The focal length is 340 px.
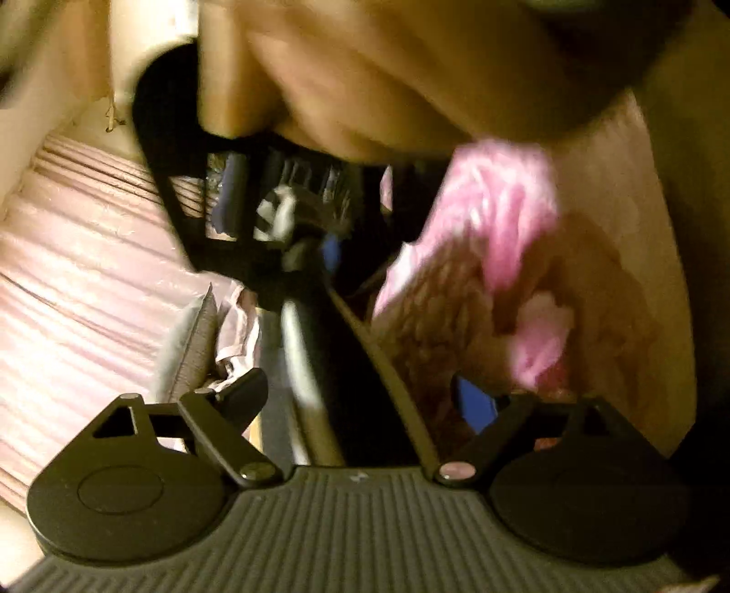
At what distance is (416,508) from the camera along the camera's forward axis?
0.050 meters

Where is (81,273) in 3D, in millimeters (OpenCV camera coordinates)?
(-1749, -136, 1549)

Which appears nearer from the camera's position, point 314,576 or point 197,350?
point 314,576

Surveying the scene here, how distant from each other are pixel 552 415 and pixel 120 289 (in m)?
2.238

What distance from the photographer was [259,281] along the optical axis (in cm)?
15.5

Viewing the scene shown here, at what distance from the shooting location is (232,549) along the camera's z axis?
39mm

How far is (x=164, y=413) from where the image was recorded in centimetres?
8.0

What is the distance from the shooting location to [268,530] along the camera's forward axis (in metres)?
0.044

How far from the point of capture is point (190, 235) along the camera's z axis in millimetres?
119

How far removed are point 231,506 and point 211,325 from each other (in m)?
0.928

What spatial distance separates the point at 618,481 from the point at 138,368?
212.4 centimetres

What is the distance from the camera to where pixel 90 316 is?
1.532 metres

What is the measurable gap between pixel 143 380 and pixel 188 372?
116.1 centimetres

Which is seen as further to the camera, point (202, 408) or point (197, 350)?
point (197, 350)

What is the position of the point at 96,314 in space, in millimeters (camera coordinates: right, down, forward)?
(-1607, 111, 1559)

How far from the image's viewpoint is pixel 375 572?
37mm

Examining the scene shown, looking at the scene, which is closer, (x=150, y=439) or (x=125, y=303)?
(x=150, y=439)
